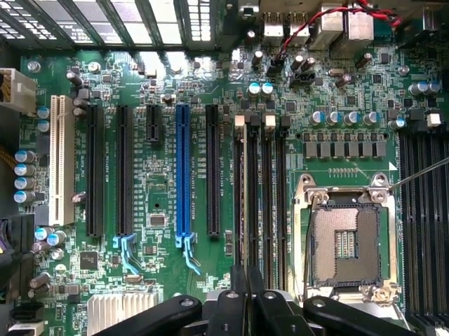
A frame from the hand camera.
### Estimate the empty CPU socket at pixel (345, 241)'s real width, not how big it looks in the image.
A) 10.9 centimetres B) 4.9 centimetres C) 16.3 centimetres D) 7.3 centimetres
B) 4.9 centimetres

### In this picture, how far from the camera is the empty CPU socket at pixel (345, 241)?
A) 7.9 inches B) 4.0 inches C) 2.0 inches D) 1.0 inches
A) 7.9 inches

